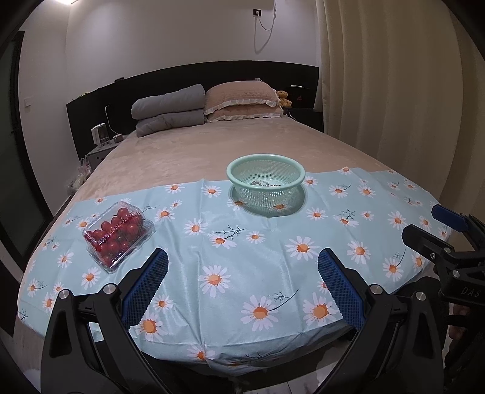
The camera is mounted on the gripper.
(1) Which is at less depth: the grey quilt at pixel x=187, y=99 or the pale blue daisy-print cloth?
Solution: The pale blue daisy-print cloth is nearer.
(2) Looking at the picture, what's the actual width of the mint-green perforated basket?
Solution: Around 17.3 cm, I'd say.
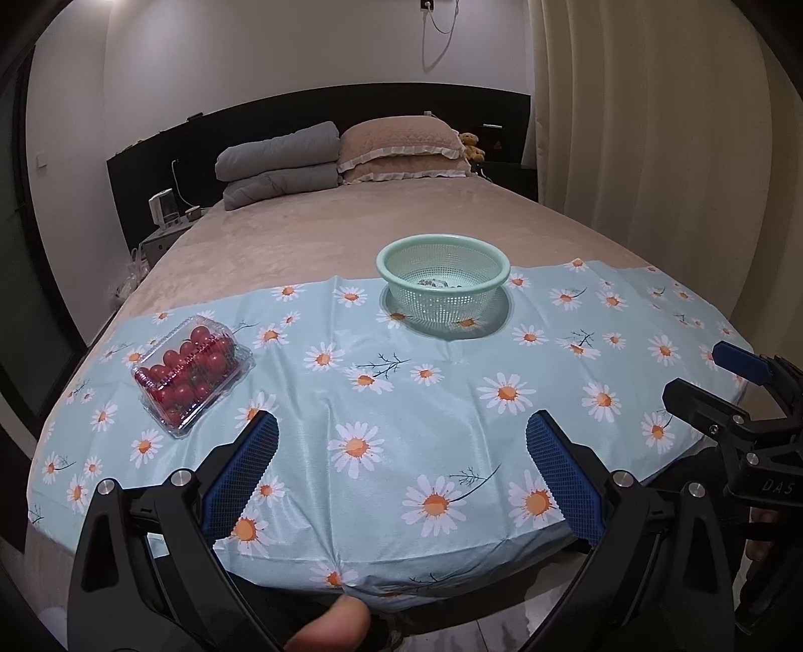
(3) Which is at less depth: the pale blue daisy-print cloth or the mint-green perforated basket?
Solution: The pale blue daisy-print cloth is nearer.
